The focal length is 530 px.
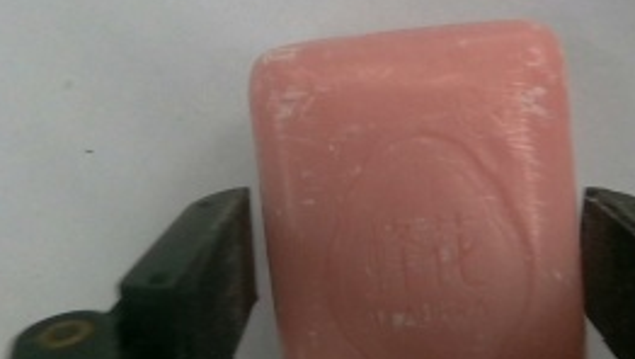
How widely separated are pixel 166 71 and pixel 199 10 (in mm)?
14

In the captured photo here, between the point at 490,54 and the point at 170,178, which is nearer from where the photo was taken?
the point at 490,54

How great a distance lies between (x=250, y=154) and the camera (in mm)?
112

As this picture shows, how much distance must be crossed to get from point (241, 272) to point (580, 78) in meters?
0.076

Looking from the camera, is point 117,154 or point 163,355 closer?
point 163,355

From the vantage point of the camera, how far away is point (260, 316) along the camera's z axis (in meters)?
0.110

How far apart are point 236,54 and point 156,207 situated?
36mm

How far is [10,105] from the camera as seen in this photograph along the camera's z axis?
0.119 m

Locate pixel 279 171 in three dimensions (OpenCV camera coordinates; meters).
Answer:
(-0.006, -0.001, 0.083)

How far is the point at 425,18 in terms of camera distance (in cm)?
10.6

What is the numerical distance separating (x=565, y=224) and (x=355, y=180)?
0.033 meters

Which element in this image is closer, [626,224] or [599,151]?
[626,224]

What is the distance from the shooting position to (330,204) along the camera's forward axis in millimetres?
81

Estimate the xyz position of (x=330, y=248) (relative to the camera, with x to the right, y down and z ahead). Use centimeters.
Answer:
(0.2, 1.1, 8.2)

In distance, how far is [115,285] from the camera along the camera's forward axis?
0.117 m

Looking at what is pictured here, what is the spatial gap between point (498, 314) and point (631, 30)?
6.6 centimetres

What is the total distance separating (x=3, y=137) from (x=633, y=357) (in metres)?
0.127

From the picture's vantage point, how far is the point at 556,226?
0.254 feet

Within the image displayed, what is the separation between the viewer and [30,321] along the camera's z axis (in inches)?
4.74

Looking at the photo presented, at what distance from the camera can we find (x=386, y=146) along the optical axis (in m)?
0.080

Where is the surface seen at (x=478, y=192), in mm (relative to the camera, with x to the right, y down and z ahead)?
(25, 2, 78)
